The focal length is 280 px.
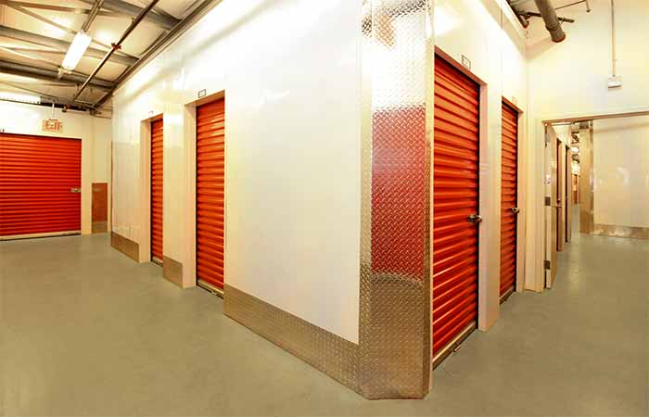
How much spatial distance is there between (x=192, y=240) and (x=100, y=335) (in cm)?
163

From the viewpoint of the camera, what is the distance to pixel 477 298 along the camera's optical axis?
9.91ft

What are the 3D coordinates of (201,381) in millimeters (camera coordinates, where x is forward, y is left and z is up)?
(2102, 915, -1288)

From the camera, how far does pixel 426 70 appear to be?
6.28 feet

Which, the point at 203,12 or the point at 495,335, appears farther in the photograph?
the point at 203,12

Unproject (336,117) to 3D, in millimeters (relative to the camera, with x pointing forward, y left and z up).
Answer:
(2146, -88, 695)

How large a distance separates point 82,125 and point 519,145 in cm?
1105

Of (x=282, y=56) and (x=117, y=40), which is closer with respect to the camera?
(x=282, y=56)

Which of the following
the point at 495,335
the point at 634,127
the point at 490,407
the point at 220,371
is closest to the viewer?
the point at 490,407

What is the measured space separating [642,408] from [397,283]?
1784 mm

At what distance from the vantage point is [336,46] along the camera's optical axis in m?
2.15

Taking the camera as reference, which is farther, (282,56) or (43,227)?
(43,227)

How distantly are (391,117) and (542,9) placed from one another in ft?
9.67

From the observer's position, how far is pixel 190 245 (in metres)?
4.16

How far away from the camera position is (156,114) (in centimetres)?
486

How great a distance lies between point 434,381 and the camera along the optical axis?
2.12 metres

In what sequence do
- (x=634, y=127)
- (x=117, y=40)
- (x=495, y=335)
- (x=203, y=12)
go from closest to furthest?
(x=495, y=335) < (x=203, y=12) < (x=117, y=40) < (x=634, y=127)

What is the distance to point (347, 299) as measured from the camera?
82.8 inches

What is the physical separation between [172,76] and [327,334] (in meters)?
4.35

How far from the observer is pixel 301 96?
7.86 ft

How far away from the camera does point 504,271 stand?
3.75 meters

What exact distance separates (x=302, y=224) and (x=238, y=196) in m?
1.08

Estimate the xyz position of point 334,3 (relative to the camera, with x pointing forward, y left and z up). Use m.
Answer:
(2.16, -0.07, 1.57)
